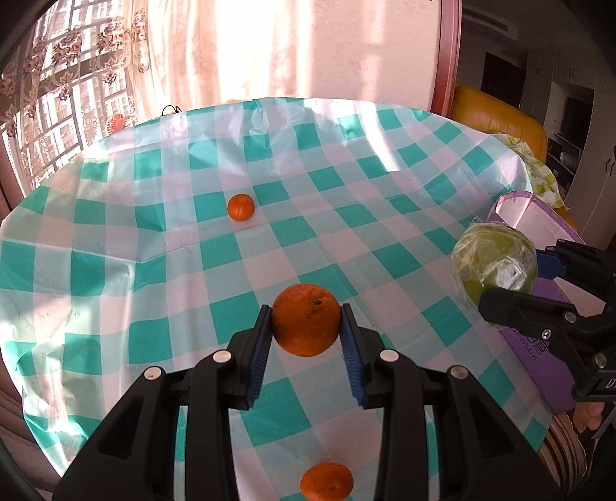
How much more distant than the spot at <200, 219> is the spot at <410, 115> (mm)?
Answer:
129
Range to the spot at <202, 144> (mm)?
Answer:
384
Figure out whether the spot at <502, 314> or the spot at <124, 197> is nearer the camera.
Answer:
spot at <502, 314>
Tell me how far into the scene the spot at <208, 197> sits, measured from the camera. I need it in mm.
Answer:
387
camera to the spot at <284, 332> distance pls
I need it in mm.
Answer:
104
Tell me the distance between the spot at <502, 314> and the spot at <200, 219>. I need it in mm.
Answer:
404
